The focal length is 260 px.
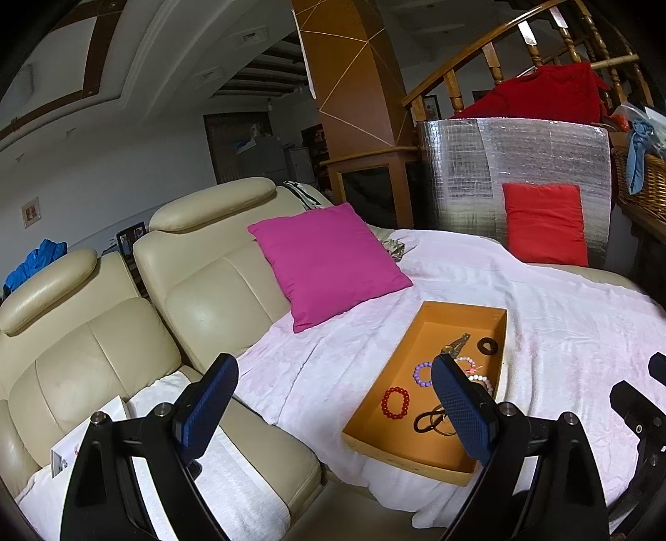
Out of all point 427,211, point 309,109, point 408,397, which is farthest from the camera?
point 309,109

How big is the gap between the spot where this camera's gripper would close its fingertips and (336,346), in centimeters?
48.5

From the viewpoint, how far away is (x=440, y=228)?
1273 millimetres

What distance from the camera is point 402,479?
0.319m

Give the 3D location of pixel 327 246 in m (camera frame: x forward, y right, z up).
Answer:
(0.761, -0.016, 0.116)

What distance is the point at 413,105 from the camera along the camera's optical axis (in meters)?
1.061

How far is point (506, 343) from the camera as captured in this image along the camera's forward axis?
453mm

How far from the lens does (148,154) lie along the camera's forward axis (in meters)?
2.858

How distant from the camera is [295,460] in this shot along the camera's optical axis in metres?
0.400

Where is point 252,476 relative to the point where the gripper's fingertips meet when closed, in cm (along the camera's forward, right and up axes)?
(20.4, -13.8, -29.3)

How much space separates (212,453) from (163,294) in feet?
1.694

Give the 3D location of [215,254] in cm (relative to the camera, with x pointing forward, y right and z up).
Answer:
(77.4, -38.4, 10.1)

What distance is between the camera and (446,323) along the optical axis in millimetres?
560

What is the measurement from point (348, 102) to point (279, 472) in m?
1.396

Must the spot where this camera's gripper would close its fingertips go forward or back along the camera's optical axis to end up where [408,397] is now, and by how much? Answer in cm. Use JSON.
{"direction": "forward", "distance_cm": 28.1}

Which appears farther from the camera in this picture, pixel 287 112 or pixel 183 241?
pixel 287 112

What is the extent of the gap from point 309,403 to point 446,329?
34.5 cm

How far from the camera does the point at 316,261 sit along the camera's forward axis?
28.84 inches

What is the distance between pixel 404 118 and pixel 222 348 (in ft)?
4.356

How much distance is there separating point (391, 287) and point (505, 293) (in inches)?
13.86

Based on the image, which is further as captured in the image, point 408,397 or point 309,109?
point 309,109

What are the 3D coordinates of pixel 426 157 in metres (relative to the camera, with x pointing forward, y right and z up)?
(1.121, 0.480, 0.655)

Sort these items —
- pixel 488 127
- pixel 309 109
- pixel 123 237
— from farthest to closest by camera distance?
pixel 309 109 > pixel 123 237 > pixel 488 127

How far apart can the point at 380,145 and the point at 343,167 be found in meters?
0.235

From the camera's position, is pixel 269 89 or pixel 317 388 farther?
pixel 269 89

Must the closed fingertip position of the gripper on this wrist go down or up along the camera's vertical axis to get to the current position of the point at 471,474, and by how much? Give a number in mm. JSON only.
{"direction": "down", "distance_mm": 194}

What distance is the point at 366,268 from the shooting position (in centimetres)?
76.5
